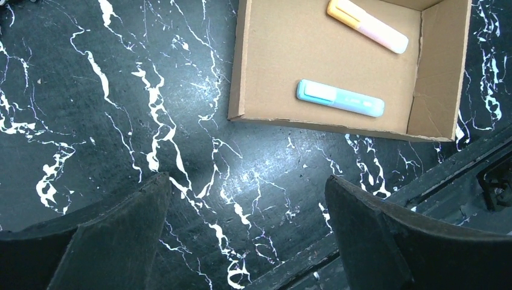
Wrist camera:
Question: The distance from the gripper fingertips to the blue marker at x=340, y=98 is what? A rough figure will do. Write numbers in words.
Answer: two hundred ten millimetres

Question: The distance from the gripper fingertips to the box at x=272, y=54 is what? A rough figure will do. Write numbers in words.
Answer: two hundred five millimetres

